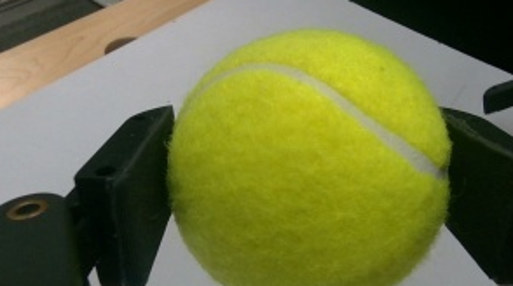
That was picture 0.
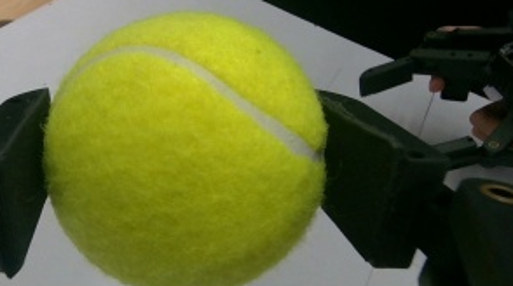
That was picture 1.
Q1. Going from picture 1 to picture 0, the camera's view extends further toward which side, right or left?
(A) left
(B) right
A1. A

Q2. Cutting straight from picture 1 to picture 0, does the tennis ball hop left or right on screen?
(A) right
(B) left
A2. A

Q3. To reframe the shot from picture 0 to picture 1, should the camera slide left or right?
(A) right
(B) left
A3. A

